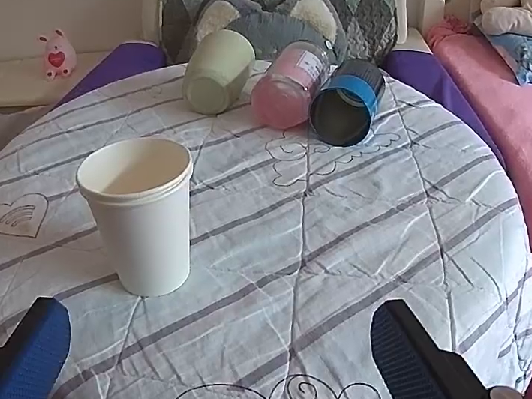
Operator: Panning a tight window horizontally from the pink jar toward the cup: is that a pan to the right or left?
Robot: left
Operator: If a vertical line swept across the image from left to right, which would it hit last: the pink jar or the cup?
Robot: the pink jar
